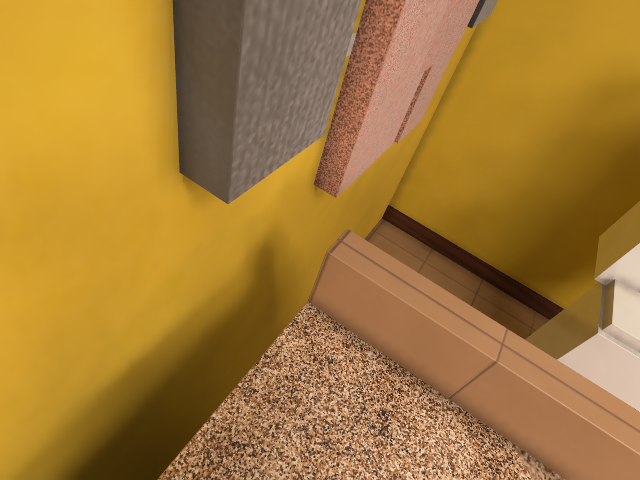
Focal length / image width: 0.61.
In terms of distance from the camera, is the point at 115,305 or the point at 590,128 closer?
the point at 115,305

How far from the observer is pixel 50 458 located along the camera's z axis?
54.5 cm

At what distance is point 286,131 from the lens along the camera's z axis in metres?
0.448

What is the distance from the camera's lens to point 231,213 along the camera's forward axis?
0.604m

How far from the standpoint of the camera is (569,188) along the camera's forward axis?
161.5 centimetres

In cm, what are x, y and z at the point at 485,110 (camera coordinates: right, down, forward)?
(67.6, -52.9, 162.0)

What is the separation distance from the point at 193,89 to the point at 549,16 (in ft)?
4.827

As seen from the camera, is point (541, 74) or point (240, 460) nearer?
point (240, 460)

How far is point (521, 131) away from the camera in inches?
62.67

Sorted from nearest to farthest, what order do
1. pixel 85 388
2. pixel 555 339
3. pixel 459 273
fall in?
pixel 85 388 < pixel 555 339 < pixel 459 273

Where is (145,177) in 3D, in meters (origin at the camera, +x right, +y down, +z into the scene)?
(-0.175, -0.063, 0.398)

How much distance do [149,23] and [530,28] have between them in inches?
59.26

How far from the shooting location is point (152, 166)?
0.398 metres

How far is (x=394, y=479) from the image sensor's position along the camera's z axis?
49.5cm

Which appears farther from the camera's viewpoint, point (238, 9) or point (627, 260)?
point (627, 260)

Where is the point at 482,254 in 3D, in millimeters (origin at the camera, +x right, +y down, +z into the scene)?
(823, 73, 2008)

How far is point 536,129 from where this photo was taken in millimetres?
1559

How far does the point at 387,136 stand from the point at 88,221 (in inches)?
28.51

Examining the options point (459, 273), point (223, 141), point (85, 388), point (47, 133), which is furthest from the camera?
point (459, 273)

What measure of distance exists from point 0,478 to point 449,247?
194.2 centimetres

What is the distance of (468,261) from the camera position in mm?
2065

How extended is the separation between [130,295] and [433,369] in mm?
419

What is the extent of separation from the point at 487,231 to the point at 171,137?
1802mm
